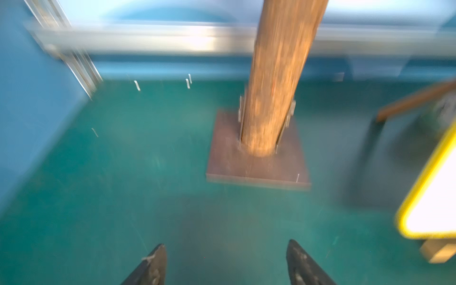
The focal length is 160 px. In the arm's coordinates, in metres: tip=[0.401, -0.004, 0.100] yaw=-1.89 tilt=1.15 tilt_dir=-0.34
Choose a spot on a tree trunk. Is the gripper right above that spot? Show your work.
Tree trunk: pixel (274, 86)
Where the gripper would land: (221, 265)
Gap right in the picture: about 0.047 m
Gap up in the picture: about 0.126 m
Picture right, in the arm's axes = (cos(yaw), sin(yaw)) = (cos(-1.89), sin(-1.89)) = (-0.314, -0.949)
Picture up, in the arm's axes = (-sin(yaw), cos(yaw)) = (0.949, -0.314)
Move = gap right * picture right + gap up * picture up = 0.047 * (-0.314, -0.949) + 0.126 * (0.949, -0.314) = (0.105, -0.084) m
Goal = tip + move = (0.401, -0.004) + (0.105, -0.084) = (0.506, -0.088) m
Length of the move = sqrt(0.105^2 + (-0.084)^2) = 0.134 m
Lined up (within 0.02 m)? 0.134 >= 0.02, so no
